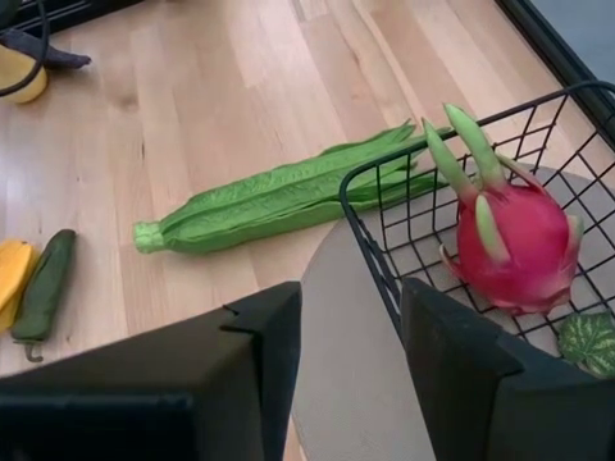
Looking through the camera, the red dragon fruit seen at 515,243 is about 0.29 meters away.
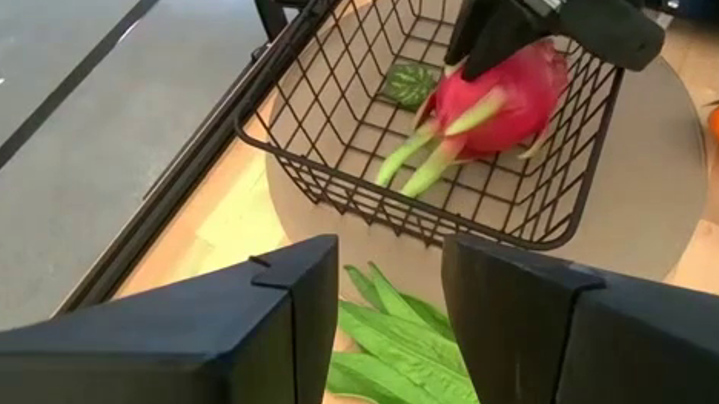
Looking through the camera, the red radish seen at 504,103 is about 0.37 meters away.
